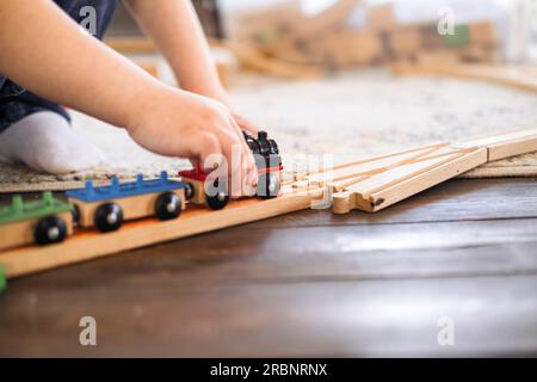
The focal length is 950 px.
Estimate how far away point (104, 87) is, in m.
0.60
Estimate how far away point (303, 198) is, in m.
0.66
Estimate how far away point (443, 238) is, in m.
0.59
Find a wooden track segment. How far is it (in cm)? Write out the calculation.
Position in the image: (405, 182)
Edges: (333, 207), (486, 153)
Apparent size = sqrt((486 - 333)^2 + (207 - 153)^2) = 162 px
Actual size ≈ 11.5 cm
Distance from the camera = focal length * actual size / apparent size = 950 * 11.5 / 162 = 67.4 cm
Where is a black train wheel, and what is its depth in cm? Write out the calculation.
Position in the image: (50, 230)
Edges: (34, 238), (65, 223)
Apparent size = sqrt((65 - 34)^2 + (238 - 223)^2) = 34 px
Actual size ≈ 2.0 cm
Distance from the camera = focal length * actual size / apparent size = 950 * 2.0 / 34 = 55.9 cm
